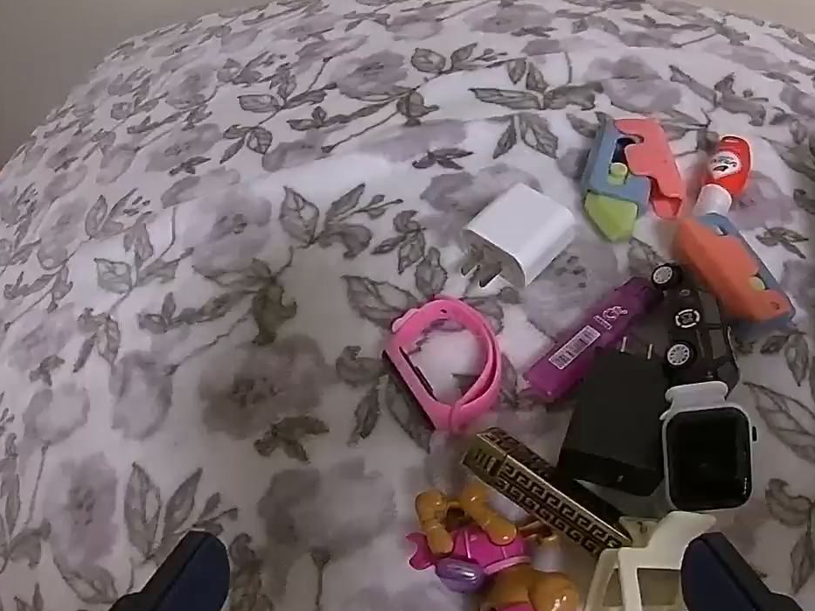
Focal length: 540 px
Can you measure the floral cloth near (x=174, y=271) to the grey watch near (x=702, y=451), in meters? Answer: 0.318
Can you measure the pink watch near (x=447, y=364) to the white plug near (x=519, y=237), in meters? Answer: 0.071
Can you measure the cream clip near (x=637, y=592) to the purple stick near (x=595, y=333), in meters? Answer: 0.122
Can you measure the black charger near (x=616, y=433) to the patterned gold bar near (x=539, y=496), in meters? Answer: 0.038
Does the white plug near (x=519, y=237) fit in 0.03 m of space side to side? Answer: No.
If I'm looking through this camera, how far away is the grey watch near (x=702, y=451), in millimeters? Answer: 176
